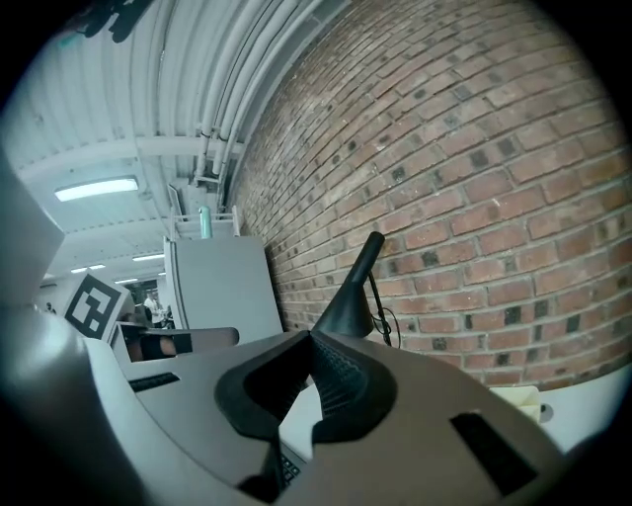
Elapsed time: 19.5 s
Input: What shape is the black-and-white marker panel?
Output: The marker panel is square.
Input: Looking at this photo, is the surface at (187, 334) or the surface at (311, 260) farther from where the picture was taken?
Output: the surface at (311, 260)
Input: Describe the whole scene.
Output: A wide-angle view looks past a grey gripper with black parts towards a red brick wall. A black cone-shaped object with a cable stands near the wall, beside a plain grey panel. On the left, a white ceiling with pipes and lit strip lights stretches back over a room.
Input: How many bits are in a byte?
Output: Eight bits
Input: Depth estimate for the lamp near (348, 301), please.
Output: 30.1 cm
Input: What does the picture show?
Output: It shows a fisheye view from a gripper in an indoor space with a brick wall and a white ceiling.
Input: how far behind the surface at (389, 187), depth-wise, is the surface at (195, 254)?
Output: 26.0 cm
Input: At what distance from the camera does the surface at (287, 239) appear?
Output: 78.3 cm
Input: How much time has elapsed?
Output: 19.5 seconds
